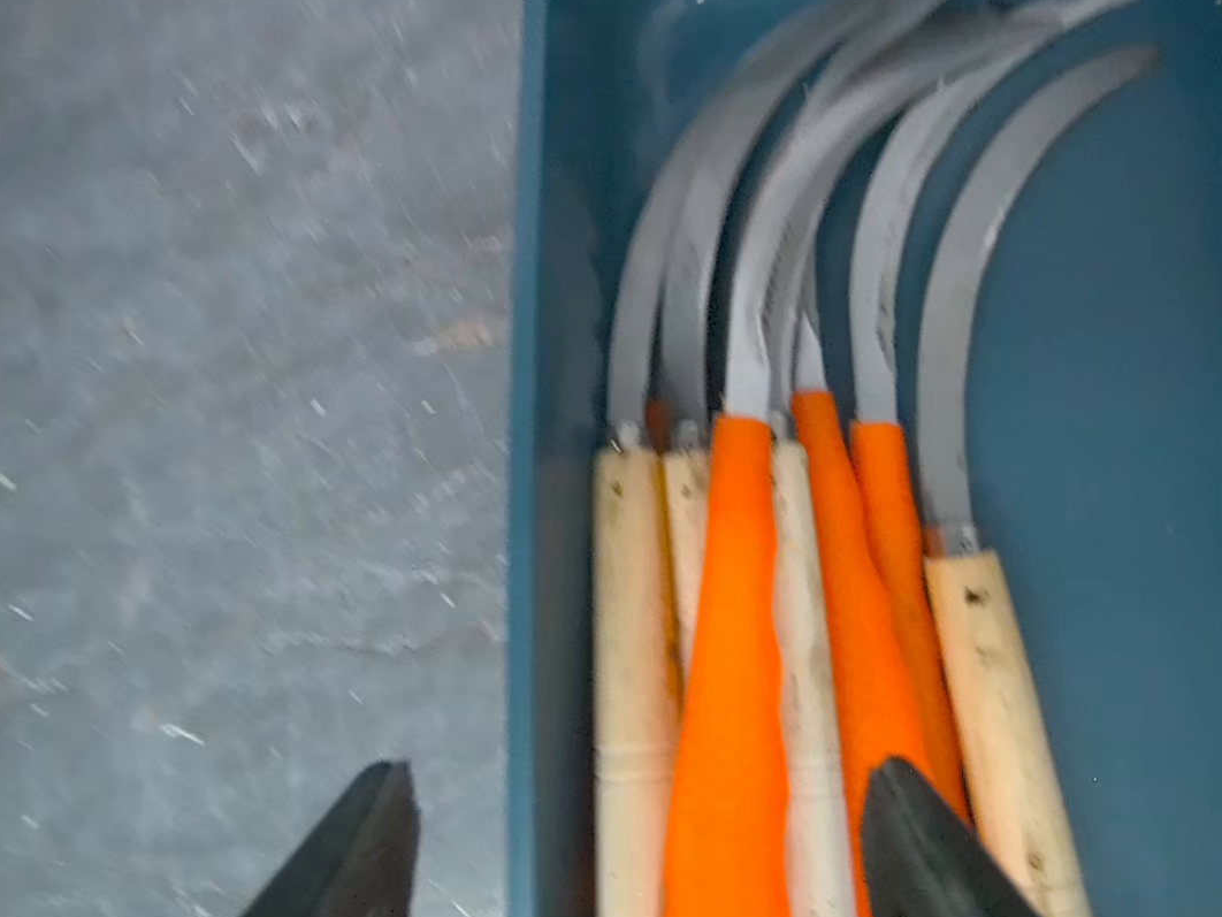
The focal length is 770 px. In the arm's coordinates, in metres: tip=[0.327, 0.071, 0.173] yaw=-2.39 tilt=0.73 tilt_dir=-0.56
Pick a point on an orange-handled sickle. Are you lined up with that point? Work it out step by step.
Orange-handled sickle: pixel (733, 628)
Where the gripper would land if lowered vertically: (733, 690)
Gap right in the image ≈ 0.000 m
Gap up in the image ≈ 0.013 m
Image right, in the arm's axes = (cos(yaw), sin(yaw)) = (cos(-2.39), sin(-2.39)) = (-0.731, -0.683)
Image up, in the arm's axes = (-sin(yaw), cos(yaw)) = (0.683, -0.731)
Move = gap right · image right + gap up · image up = 0.000 · (-0.731, -0.683) + 0.013 · (0.683, -0.731) = (0.009, -0.010) m
New position = tip + move = (0.327, 0.071) + (0.009, -0.010) = (0.336, 0.061) m
Distance to move = √(0.009² + (-0.010)²) = 0.013 m
Lined up (within 0.02 m)? 0.013 < 0.02, so yes
